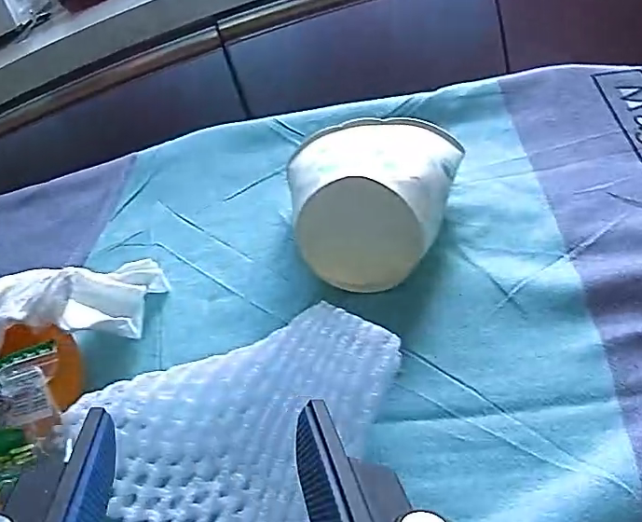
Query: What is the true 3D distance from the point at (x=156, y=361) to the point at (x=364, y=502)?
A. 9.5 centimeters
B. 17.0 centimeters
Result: B
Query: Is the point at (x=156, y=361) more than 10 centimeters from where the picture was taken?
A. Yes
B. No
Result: A
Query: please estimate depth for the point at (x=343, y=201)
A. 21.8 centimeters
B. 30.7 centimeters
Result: A
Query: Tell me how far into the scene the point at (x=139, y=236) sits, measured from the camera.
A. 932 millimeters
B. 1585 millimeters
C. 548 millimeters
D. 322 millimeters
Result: D
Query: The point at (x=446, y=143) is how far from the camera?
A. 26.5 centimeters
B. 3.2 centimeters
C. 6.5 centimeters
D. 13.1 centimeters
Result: A
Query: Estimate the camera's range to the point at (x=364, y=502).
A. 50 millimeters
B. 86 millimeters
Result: B
